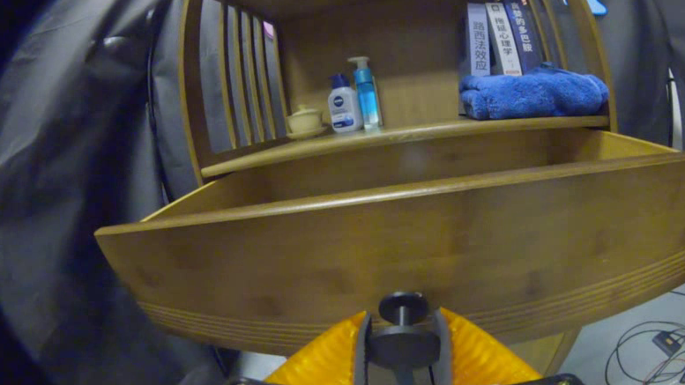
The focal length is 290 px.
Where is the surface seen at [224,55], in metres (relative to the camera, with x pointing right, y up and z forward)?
(-0.219, 0.269, 0.417)

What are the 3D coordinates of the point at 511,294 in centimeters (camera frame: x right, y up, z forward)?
(9.1, -6.6, 13.0)

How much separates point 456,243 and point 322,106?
0.608 metres

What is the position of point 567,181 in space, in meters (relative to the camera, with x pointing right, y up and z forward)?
(0.108, 0.008, 0.110)

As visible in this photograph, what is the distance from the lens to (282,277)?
0.156 metres

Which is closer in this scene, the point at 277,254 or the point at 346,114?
the point at 277,254

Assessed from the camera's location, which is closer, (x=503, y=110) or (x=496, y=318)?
(x=496, y=318)

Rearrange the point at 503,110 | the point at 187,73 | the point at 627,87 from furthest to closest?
1. the point at 627,87
2. the point at 187,73
3. the point at 503,110

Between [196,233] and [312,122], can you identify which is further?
[312,122]

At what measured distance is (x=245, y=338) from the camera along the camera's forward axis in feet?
0.585

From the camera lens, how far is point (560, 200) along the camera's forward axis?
11.3 cm

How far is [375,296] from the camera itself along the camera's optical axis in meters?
0.147

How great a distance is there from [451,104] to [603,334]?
2.789 ft

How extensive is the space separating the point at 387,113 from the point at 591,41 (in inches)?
18.53

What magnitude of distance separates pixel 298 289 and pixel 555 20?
513 millimetres

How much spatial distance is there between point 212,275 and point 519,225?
185 mm

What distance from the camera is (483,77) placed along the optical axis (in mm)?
287

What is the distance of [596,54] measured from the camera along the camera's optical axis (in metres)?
0.204

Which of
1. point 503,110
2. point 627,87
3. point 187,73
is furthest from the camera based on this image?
point 627,87

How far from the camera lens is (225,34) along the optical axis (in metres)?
0.413

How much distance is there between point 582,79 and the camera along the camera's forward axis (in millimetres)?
217

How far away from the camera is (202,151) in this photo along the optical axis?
1.229 ft

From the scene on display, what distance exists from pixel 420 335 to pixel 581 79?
1.108ft
